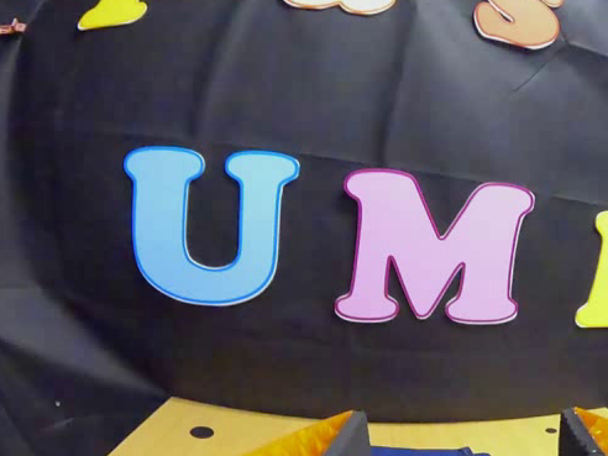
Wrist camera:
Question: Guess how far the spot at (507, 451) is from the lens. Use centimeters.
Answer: The depth is 63.4 cm.

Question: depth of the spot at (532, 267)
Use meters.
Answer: It's 0.699 m away.

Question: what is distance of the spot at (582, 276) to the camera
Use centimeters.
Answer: Maybe 68.8 cm.

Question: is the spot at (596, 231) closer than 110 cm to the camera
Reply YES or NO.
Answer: YES

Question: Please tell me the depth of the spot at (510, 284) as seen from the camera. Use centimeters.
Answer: The camera is 70.4 cm from the spot at (510, 284).

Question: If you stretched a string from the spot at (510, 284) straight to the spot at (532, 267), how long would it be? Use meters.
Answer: Roughly 0.062 m.

